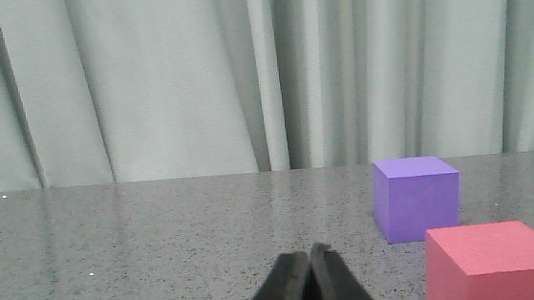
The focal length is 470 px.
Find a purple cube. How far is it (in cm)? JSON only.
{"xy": [415, 189], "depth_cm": 39.4}
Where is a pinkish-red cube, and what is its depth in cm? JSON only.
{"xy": [503, 288], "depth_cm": 23.5}
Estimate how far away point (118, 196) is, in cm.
59.4
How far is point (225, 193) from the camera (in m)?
0.575
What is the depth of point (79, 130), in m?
0.629
